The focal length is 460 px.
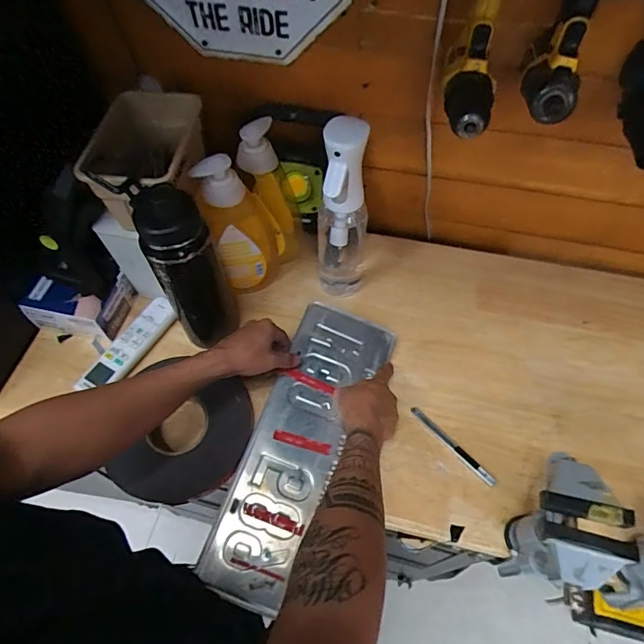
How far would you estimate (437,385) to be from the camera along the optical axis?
643mm

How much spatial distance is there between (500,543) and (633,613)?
2.939 feet

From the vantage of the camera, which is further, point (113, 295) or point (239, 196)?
point (113, 295)

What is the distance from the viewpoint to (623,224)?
71.3 centimetres

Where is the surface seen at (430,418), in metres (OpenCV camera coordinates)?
(0.147, 0.131, 0.623)

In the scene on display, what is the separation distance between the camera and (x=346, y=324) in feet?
2.186

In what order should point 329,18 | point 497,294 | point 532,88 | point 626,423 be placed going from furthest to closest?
point 497,294 > point 626,423 > point 329,18 > point 532,88

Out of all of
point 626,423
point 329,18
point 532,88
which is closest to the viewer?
point 532,88

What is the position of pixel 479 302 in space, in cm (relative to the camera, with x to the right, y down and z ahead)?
(24.6, -3.0, 71.4)

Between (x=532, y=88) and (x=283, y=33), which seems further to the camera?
(x=283, y=33)

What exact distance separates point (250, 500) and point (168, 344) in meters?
0.264

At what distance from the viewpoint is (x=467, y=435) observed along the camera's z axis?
609 mm

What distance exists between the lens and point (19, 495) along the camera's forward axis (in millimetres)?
412

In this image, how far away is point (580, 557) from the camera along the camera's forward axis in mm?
398

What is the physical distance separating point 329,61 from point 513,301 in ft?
1.439

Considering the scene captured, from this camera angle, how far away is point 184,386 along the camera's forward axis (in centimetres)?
50.1

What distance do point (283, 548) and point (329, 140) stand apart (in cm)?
46.2

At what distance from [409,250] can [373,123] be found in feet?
0.687

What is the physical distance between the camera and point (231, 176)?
53.4 centimetres

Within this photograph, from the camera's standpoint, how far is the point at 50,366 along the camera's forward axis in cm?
66.2

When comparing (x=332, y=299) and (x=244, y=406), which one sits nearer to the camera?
(x=244, y=406)

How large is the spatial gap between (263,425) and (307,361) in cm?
10.3

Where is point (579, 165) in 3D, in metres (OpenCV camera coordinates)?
(0.370, -0.226, 0.660)
